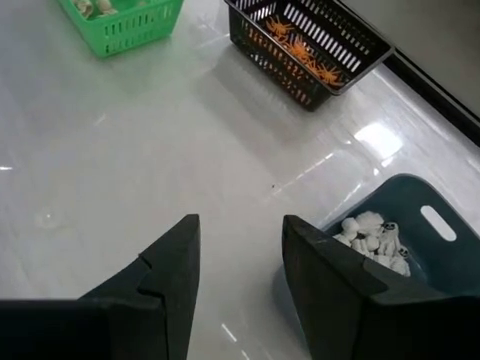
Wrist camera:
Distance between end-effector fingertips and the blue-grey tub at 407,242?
about 235 millimeters
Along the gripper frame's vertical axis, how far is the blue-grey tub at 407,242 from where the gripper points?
95 millimeters down
